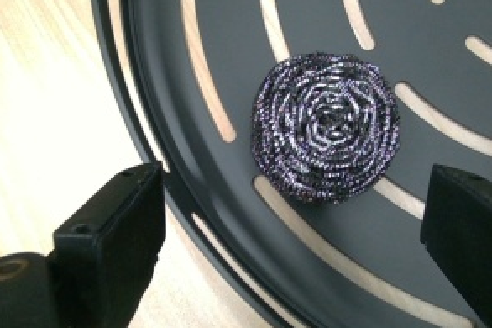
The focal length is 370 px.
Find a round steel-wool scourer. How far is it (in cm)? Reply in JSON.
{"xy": [326, 128], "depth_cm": 13.6}
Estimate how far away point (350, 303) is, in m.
0.167
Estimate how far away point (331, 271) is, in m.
0.169
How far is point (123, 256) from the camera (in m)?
0.073
